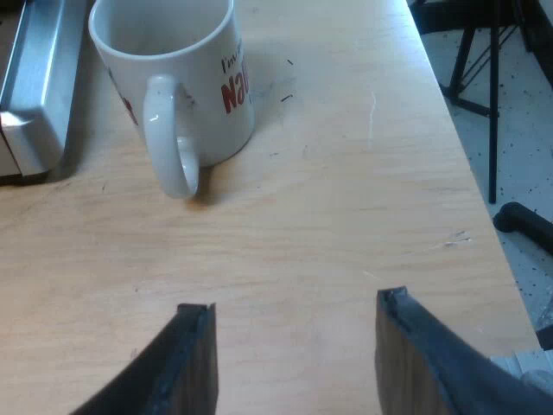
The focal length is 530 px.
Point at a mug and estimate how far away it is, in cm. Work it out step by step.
Pixel: (208, 104)
Edges: (124, 103), (247, 79)
Size in pixels = √((247 - 124)² + (103 - 79)²) = 125 px
Physical size ≈ 7.6 cm
Distance from the camera = focal length × physical size / size in pixels = 530 × 7.6 / 125 = 32.2 cm
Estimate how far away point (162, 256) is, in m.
0.324
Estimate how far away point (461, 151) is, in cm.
35.2
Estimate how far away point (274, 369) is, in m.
0.282
